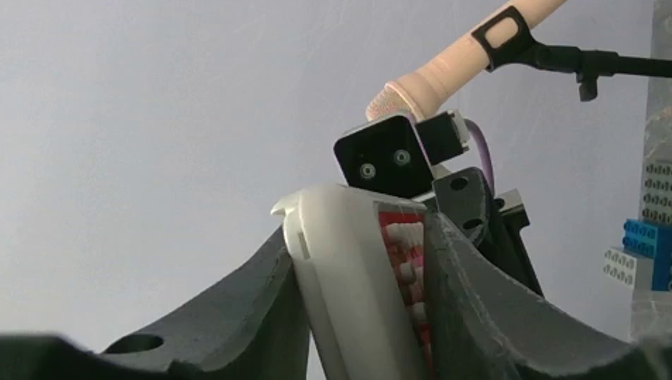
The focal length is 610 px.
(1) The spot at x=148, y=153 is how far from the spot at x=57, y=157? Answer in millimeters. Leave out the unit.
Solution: 102
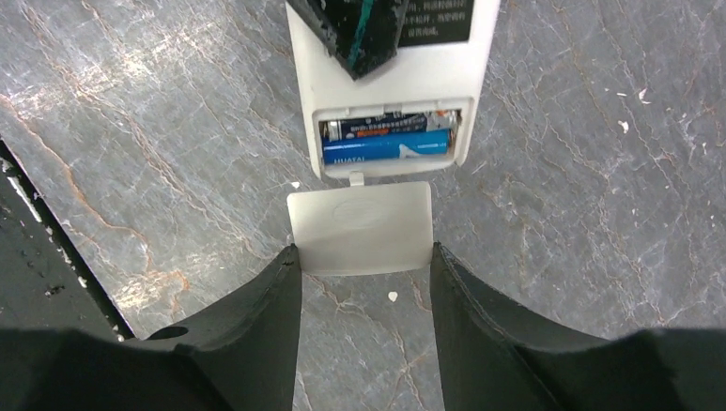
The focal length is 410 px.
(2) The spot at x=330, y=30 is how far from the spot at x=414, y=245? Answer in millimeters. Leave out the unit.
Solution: 78
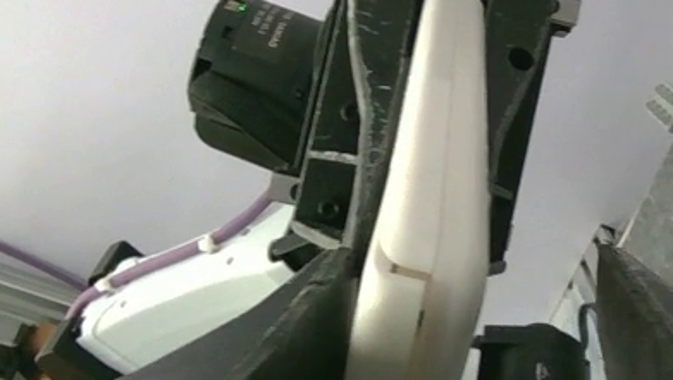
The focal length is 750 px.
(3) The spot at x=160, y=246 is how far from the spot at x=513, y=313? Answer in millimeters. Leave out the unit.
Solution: 380
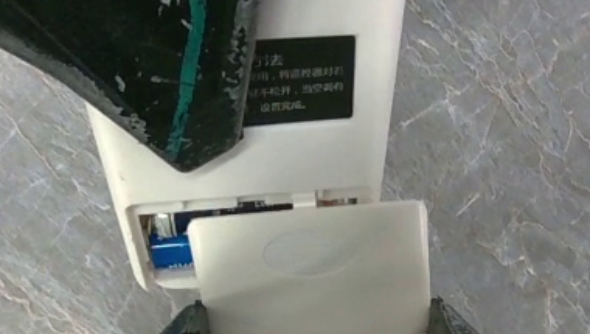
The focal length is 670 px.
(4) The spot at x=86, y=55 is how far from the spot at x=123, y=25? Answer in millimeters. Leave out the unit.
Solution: 7
